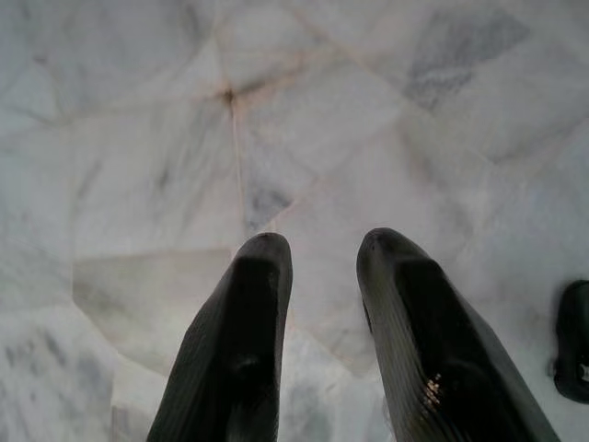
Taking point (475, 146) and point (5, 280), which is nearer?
point (475, 146)

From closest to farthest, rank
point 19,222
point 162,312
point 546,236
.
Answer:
point 546,236 < point 162,312 < point 19,222

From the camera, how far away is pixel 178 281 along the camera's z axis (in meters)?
0.753

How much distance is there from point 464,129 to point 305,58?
0.350 meters

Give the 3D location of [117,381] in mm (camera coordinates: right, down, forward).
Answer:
(-369, 331, 756)

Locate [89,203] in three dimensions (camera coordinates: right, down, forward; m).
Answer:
(-0.464, -0.038, 0.824)

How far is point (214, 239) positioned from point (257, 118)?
0.867 ft

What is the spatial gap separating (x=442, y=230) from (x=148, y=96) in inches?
27.14

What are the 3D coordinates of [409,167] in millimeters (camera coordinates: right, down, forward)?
(213, -102, 700)

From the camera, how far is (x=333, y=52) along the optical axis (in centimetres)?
75.9

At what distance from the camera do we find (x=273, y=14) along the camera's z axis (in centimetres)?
80.6

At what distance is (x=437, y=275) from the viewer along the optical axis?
74 mm

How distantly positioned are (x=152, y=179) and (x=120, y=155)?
0.342ft

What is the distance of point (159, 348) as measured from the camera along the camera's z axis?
747 millimetres

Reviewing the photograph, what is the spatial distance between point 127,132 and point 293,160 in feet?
1.289

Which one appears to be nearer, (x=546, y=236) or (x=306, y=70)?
(x=546, y=236)

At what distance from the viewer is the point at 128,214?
0.800 meters

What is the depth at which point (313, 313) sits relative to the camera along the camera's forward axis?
0.696 m

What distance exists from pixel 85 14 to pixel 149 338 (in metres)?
0.771

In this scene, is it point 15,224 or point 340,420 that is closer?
point 340,420

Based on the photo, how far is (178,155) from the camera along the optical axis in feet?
2.594

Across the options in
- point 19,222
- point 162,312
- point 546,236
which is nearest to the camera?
point 546,236

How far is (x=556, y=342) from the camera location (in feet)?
2.060
